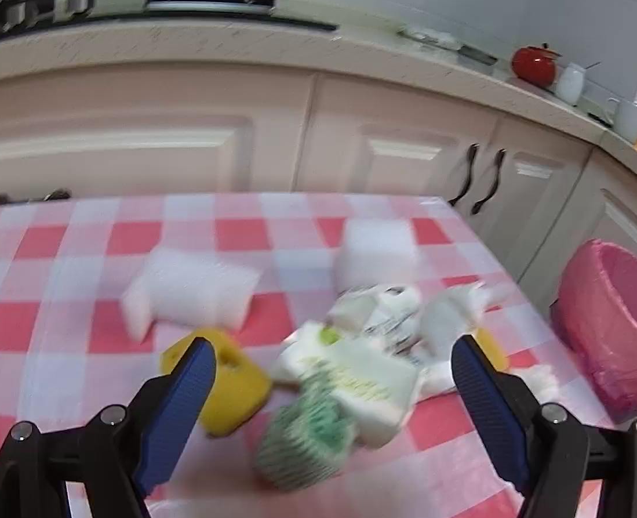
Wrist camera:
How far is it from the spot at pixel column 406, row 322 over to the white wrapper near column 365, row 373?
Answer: about 59 mm
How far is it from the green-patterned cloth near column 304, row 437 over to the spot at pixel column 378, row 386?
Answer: about 72 mm
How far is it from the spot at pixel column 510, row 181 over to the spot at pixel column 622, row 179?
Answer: about 256 mm
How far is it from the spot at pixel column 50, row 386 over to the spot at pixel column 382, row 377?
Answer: about 239 mm
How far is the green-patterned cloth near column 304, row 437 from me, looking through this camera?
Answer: about 153 mm
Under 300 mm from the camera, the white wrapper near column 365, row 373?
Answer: yes
